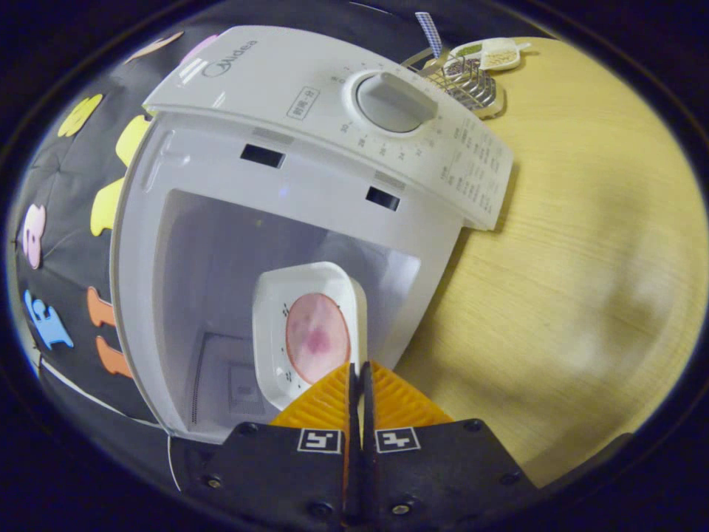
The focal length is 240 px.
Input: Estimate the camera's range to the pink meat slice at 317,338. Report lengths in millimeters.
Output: 173 mm or so.
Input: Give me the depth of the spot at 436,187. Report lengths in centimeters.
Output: Its depth is about 12.5 cm.
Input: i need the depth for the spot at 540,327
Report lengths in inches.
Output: Approximately 4.7 in.
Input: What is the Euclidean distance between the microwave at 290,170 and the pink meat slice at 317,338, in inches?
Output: About 5.3 in.
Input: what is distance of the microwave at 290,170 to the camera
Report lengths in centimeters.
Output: That's 11.6 cm.
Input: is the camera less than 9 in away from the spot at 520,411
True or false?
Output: true
